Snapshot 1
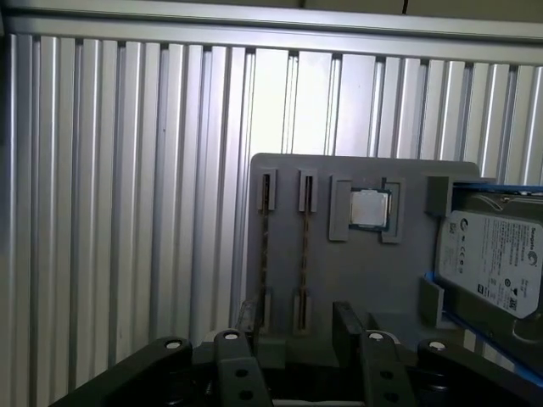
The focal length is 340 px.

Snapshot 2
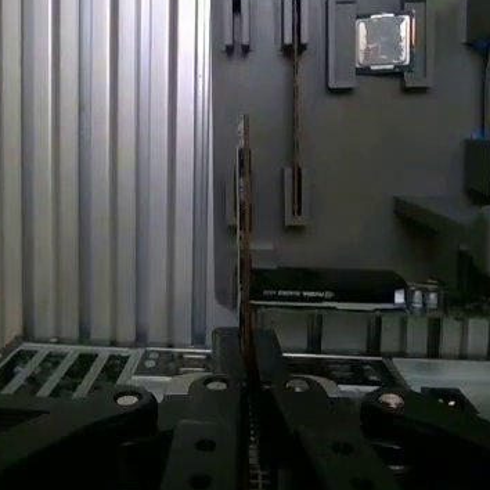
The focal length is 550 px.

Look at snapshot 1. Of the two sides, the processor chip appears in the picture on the right.
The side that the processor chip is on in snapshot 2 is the right.
